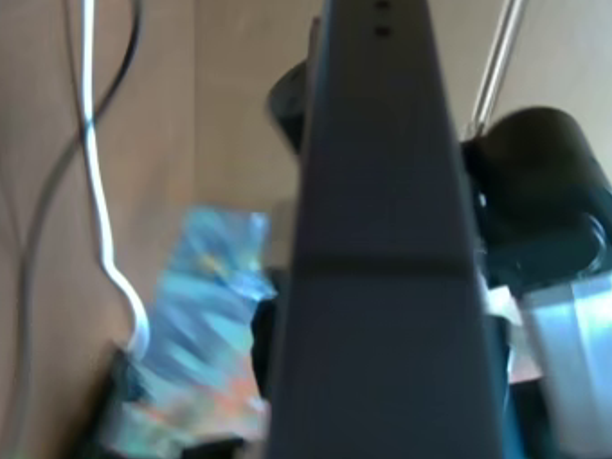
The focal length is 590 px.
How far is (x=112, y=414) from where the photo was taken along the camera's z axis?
22.59 inches

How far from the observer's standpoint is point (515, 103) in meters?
0.867

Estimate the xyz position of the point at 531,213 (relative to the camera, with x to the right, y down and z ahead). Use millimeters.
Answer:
(100, -7, 256)

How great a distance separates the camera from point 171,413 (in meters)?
1.323

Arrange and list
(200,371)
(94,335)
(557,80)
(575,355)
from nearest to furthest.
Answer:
(575,355)
(94,335)
(557,80)
(200,371)

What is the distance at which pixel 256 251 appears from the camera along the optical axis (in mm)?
1057

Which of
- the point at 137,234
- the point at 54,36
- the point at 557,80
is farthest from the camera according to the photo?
the point at 557,80

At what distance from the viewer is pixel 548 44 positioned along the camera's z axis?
818 mm

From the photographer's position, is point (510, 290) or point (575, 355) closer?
point (510, 290)

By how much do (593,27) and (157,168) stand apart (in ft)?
2.036

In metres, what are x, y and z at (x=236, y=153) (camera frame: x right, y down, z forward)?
(-0.110, -0.120, 0.945)

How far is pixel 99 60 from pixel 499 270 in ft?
1.267

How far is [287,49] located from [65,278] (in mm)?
507

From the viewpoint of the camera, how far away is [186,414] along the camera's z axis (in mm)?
1325

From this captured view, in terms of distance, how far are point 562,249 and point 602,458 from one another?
199 millimetres

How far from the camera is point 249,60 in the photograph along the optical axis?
86.3 cm

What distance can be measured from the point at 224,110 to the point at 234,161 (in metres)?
0.085

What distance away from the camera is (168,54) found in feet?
2.328

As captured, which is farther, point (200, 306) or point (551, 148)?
point (200, 306)

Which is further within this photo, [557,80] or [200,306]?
[200,306]

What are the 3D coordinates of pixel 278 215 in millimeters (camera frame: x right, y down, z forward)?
(-46, -24, 1000)

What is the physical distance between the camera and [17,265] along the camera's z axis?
0.392 meters

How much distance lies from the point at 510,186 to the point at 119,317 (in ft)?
1.598
